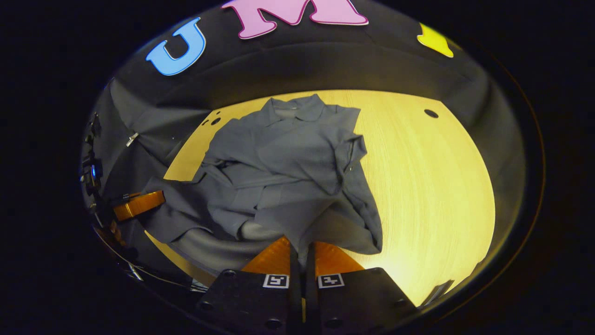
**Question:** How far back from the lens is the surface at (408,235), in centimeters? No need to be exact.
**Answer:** Roughly 17 centimeters.

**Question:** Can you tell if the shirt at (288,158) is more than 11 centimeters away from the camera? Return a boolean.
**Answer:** True

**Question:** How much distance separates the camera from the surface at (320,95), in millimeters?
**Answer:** Roughly 492 millimeters.

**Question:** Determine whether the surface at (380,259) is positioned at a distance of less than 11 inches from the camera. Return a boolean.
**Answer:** True

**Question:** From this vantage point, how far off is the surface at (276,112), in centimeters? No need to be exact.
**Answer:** Roughly 45 centimeters.

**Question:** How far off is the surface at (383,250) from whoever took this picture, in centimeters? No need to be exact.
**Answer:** Roughly 18 centimeters.

